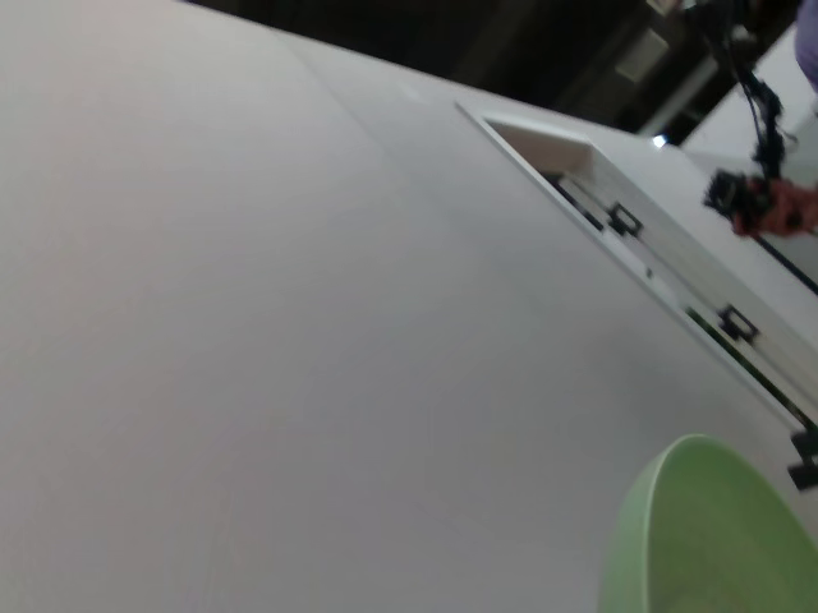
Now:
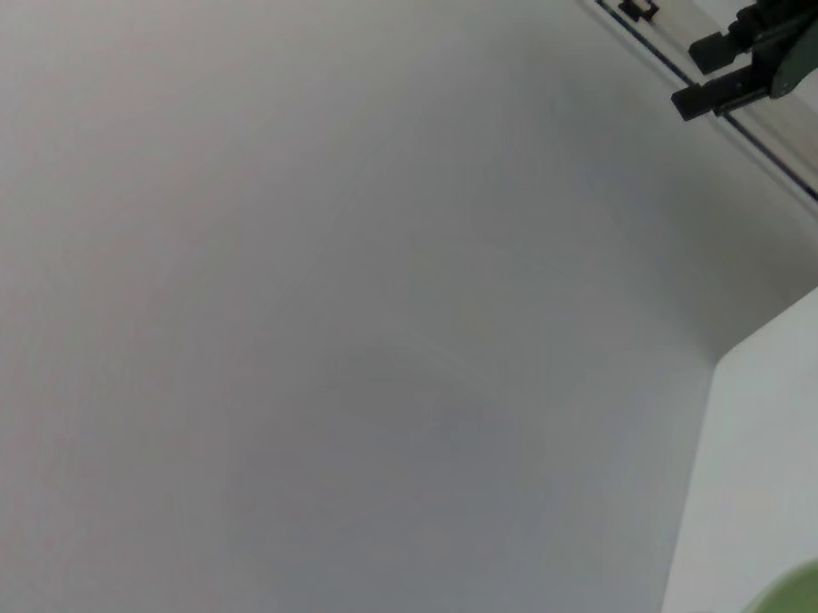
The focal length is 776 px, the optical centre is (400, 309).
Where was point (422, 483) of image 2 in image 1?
out of view
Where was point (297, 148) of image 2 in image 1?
[411, 451]
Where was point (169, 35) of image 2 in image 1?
[314, 337]
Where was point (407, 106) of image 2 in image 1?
[516, 417]
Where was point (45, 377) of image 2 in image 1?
out of view
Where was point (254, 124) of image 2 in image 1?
[376, 424]
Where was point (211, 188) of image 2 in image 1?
[329, 485]
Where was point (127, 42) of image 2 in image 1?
[277, 342]
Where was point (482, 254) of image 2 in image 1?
[583, 581]
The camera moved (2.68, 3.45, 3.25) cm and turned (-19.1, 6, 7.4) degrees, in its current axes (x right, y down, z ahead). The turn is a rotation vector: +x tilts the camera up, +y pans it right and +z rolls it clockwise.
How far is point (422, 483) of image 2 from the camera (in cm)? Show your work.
In image 1: out of view, so can't triangulate
Depth by eye ≈ 57.2 cm
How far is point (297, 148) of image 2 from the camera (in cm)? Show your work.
In image 1: (411, 451)
Lens distortion: small
With the camera's turn undone = (411, 451) rotated by (19.1, -6, -7.4) degrees = (331, 193)
Disparity in y = 193 − 148 = 45 px
Pixels from centre = 193 − 309 = -116 px
Depth = (focal length × move down − pixels from centre × move ahead) / disparity = (776 × 3.45 − (-116) × 3.25) / 45 = (2677.2 − (-377)) / 45 = 3054.2 / 45 = 67.9 cm
